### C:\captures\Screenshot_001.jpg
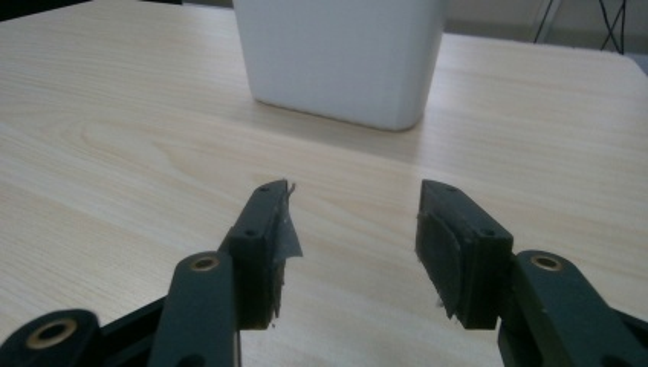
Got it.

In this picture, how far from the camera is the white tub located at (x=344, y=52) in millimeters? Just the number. 217
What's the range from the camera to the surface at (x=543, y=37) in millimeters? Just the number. 1289
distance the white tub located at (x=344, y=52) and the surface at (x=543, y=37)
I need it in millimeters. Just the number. 1448
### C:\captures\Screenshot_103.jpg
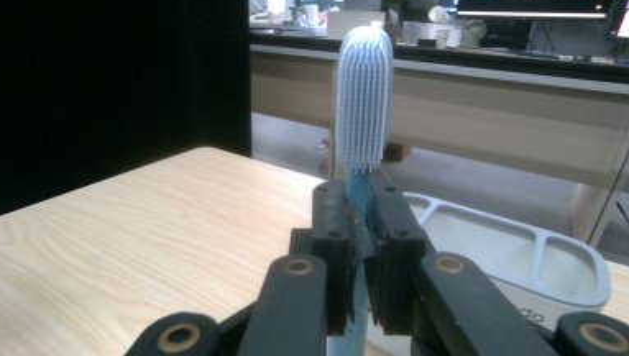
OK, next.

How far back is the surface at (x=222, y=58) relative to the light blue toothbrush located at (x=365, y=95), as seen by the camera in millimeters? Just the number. 1328
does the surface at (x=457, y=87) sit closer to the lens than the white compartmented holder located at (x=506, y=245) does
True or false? False.
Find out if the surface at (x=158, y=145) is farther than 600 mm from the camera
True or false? True.
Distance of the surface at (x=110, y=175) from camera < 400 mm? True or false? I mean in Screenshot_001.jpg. True.
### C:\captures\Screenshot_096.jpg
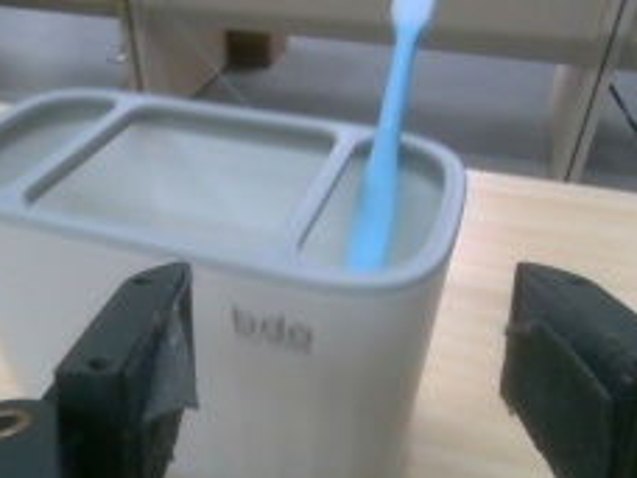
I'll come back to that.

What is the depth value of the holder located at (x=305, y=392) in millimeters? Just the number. 154
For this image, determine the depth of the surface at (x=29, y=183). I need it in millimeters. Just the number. 163
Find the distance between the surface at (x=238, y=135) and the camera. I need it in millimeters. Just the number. 204
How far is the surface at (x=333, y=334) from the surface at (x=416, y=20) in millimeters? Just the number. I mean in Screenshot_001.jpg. 171
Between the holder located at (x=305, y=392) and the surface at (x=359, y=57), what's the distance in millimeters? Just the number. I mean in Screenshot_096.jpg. 2215
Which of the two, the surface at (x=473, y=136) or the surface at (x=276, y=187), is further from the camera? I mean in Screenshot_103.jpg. surface at (x=473, y=136)
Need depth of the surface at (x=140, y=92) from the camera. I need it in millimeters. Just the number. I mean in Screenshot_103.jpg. 1372
